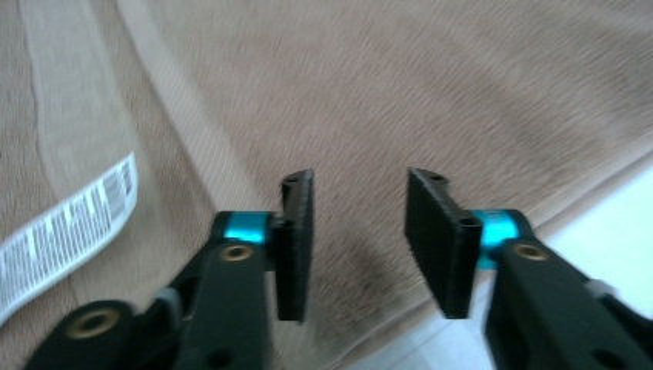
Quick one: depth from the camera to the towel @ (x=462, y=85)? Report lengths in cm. ~16.3cm
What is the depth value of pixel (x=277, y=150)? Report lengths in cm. ~15.6cm
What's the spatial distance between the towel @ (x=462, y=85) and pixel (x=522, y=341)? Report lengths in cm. ~13.2cm
